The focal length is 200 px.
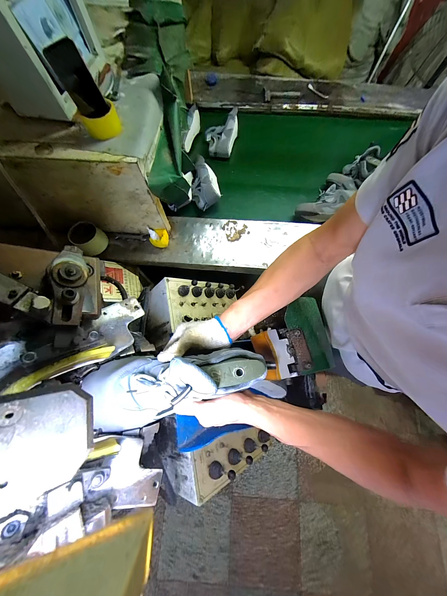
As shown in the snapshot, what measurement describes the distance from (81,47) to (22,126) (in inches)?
11.87

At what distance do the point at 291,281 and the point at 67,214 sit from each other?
86.8 cm

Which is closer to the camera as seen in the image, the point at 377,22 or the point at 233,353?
the point at 233,353

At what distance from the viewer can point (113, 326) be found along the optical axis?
374mm

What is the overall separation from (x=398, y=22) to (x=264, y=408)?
2.49 metres

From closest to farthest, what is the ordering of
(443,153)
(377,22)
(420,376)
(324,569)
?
(443,153), (420,376), (324,569), (377,22)

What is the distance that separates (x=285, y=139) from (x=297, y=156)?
11.2 cm

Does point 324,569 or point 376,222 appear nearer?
point 376,222

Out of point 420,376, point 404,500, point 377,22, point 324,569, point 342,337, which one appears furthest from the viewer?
point 377,22

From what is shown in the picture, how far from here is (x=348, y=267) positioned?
0.49 meters

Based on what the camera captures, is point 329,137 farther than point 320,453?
Yes

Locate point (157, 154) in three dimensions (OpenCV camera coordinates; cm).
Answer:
(-21.7, -47.6, 66.5)

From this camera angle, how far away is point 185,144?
101.2 centimetres

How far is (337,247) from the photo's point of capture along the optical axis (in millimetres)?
347

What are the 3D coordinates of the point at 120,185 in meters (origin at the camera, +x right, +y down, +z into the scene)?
(-0.324, -0.353, 0.630)

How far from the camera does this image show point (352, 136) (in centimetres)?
109.9

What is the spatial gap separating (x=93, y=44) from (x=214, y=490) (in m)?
1.37

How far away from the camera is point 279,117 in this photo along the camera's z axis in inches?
43.19

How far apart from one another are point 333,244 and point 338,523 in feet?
5.69

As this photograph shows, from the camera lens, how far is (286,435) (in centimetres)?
32.0

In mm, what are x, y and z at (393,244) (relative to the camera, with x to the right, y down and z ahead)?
(202, -64, 238)

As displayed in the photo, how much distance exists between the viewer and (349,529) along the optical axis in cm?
119.1

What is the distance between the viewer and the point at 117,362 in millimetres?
369
